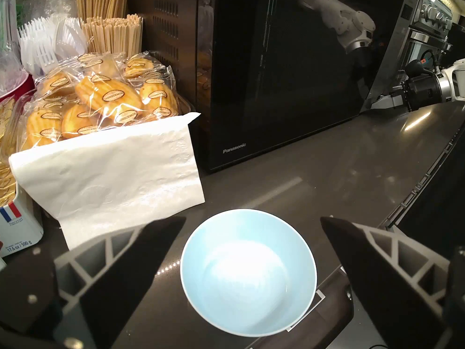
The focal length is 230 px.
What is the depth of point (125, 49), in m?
0.347
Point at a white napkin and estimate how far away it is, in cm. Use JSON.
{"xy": [110, 176], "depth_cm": 21.3}
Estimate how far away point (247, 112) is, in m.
0.305
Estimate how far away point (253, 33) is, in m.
0.238
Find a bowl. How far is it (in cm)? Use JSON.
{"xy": [248, 273], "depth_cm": 22.9}
